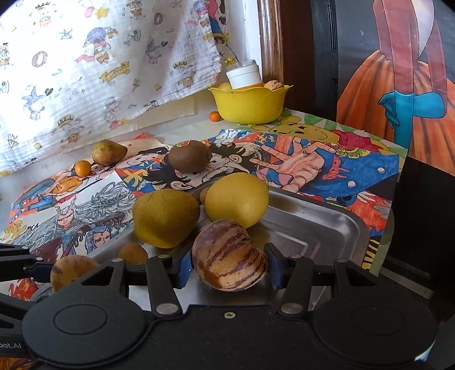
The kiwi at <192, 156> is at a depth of 11.7 in.
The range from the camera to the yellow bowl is 18.2 in.
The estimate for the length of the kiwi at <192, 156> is 2.6 in.
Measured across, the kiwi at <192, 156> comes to 1.9 in.
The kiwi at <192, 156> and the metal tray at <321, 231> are 7.9 in apart.
